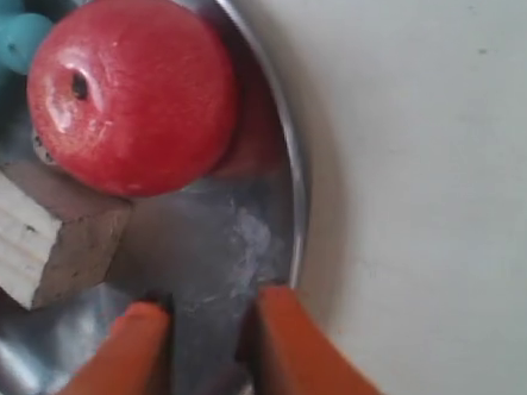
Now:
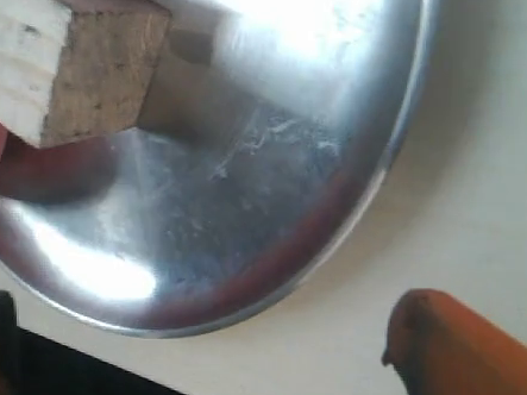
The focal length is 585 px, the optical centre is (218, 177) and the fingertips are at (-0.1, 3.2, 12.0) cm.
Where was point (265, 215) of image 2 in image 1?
[198, 362]
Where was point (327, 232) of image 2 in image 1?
[241, 379]
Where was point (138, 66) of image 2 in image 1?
[107, 243]
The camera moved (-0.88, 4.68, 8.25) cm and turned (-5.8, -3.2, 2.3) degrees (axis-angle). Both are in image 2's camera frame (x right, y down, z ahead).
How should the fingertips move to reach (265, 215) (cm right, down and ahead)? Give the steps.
Same point in image 1: (198, 362)
Lens distortion: small
Without the rotation = (198, 362) rotated by (5.8, 3.2, -2.3) degrees = (237, 299)
Disparity in y = 299 - 215 = 84 px
Pixels from centre = 299 - 177 = 122 px
Depth = (focal length × move down - pixels from centre × move ahead) / disparity = (585 × 4.68 - 122 × 8.25) / 84 = (2737.8 - 1006.5) / 84 = 1731.3 / 84 = 20.6 cm
Right of the camera = (x - centre x) × depth / focal length = (265 - 218) × 20.6 / 585 = 1.7 cm
Down from the camera = (y - centre y) × depth / focal length = (215 - 177) × 20.6 / 585 = 1.3 cm
From the fingertips = (right, down, depth) - fingertips = (1.7, 1.3, 20.6) - (-0.1, 3.2, 12.0) = (1.8, -1.9, 8.6) cm
Between the fingers? no
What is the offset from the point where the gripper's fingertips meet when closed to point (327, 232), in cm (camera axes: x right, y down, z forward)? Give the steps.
Same point in image 1: (241, 379)
Lens distortion: small
Without the rotation = (241, 379) rotated by (5.8, 3.2, -2.3) degrees = (279, 314)
Disparity in y = 314 - 232 = 82 px
Pixels from centre = 314 - 177 = 137 px
Depth = (focal length × move down - pixels from centre × move ahead) / disparity = (585 × 4.68 - 137 × 8.25) / 82 = (2737.8 - 1130.25) / 82 = 1607.55 / 82 = 19.6 cm
Right of the camera = (x - centre x) × depth / focal length = (327 - 218) × 19.6 / 585 = 3.7 cm
Down from the camera = (y - centre y) × depth / focal length = (232 - 177) × 19.6 / 585 = 1.8 cm
From the fingertips = (right, down, depth) - fingertips = (3.7, 1.8, 19.6) - (-0.1, 3.2, 12.0) = (3.8, -1.4, 7.6) cm
Between the fingers? no
